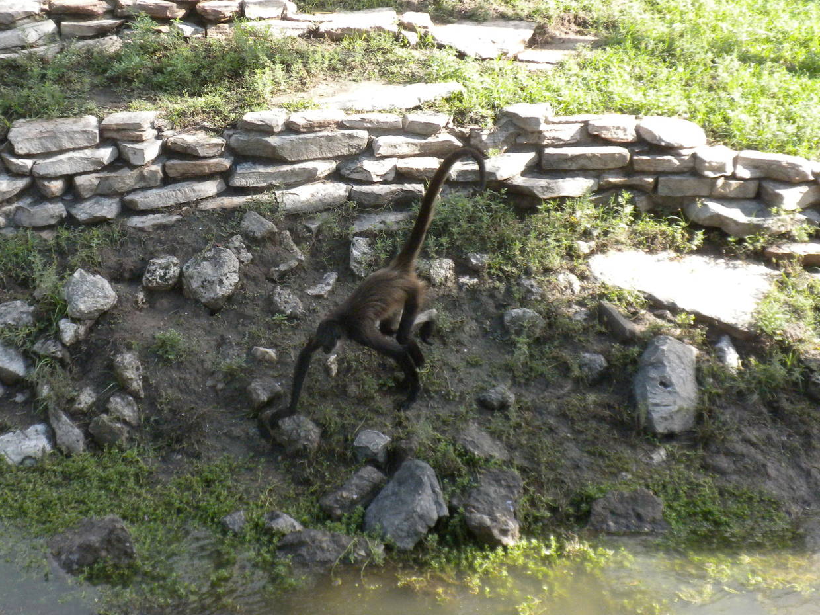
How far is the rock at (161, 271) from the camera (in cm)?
670.4
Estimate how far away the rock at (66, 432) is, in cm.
685.0
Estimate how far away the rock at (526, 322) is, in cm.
709.0
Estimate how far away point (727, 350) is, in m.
6.94
